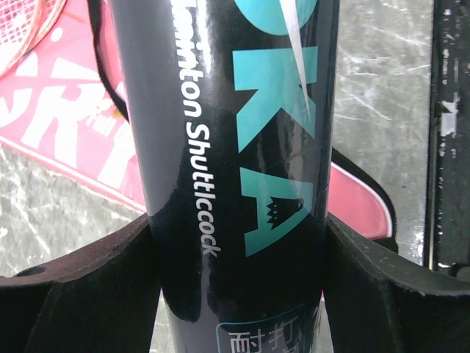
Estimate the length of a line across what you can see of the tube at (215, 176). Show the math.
Actual span ≈ 5.6 cm
Opposite edges: (142, 176), (328, 176)
Apparent span = 328 - 142 = 186 px
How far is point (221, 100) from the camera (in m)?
0.074
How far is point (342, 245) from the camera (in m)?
0.107
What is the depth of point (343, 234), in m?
0.111
